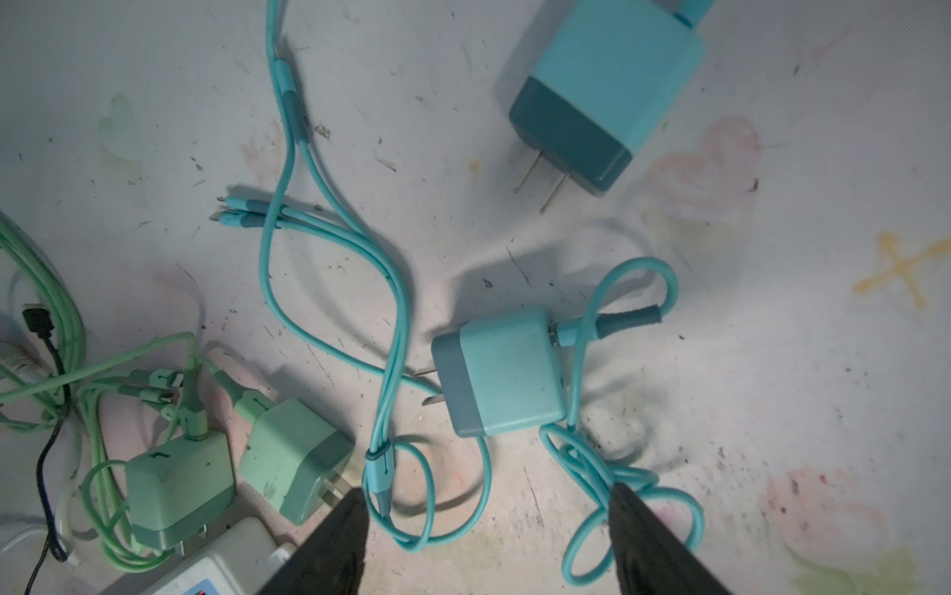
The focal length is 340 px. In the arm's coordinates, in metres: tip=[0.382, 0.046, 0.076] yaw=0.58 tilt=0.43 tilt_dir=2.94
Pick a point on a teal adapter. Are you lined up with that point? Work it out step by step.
Teal adapter: at (619, 63)
Spot straight below the gripper: (509, 435)
Offset right in the picture ≈ 0.032 m
Offset up in the picture ≈ 0.116 m
Picture right, in the arm's axes = (cos(yaw), sin(yaw)) = (cos(0.58), sin(0.58)) = (0.836, 0.548)
Picture up, in the arm's axes = (-sin(yaw), cos(yaw)) = (-0.548, 0.836)
Move = offset right * picture right + offset up * picture up = 0.032 * (0.836, 0.548) + 0.116 * (-0.548, 0.836) = (-0.037, 0.115) m
New position = tip + move = (0.382, 0.046) + (-0.037, 0.115) = (0.345, 0.161) m
Distance to move = sqrt((-0.037)^2 + 0.115^2) = 0.121 m
Lined up (within 0.02 m)? 0.121 >= 0.02, so no
